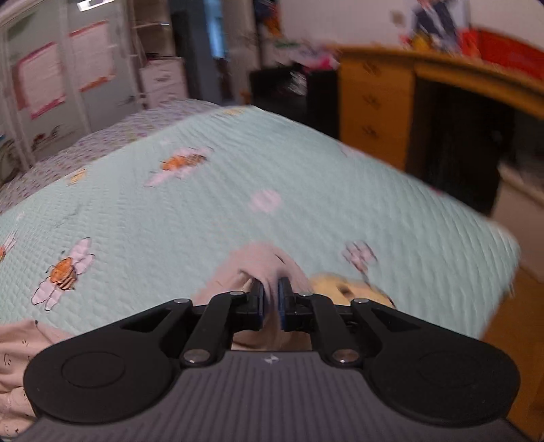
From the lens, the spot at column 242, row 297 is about 10 cm away.
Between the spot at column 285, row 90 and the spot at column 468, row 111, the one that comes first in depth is the spot at column 468, row 111.
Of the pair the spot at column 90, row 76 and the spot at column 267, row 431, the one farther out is the spot at column 90, row 76.
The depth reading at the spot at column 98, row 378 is 4 cm.
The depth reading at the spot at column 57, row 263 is 29 cm.
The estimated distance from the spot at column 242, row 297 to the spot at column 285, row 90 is 159 cm.
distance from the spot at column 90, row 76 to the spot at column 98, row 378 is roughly 246 cm
